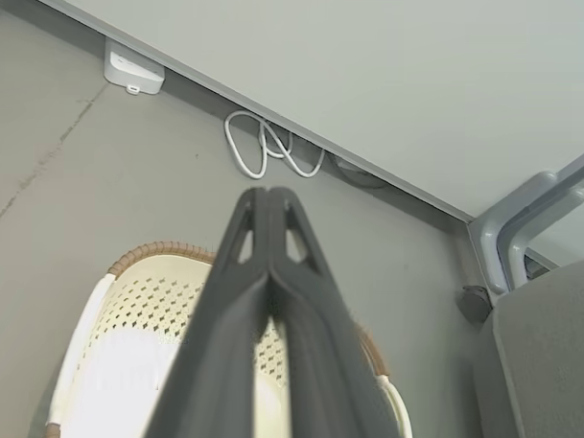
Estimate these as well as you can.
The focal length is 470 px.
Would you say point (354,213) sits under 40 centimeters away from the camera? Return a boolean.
False
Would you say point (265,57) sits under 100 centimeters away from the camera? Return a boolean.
True
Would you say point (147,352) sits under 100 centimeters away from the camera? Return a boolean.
True
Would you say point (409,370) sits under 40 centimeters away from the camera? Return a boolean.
False
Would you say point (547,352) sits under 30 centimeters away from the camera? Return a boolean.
False
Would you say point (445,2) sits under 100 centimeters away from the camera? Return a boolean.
True
